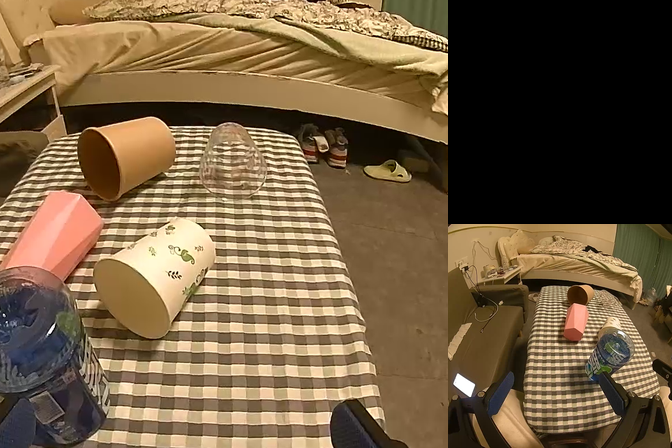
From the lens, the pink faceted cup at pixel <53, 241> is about 26.9 cm away.
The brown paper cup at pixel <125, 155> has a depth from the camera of 35.4 cm.
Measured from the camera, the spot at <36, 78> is 110.1 cm away.
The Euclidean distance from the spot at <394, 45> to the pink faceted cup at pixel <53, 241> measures 142.5 cm.
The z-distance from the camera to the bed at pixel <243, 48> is 126.7 cm.
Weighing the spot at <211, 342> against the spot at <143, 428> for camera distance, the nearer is the spot at <143, 428>.
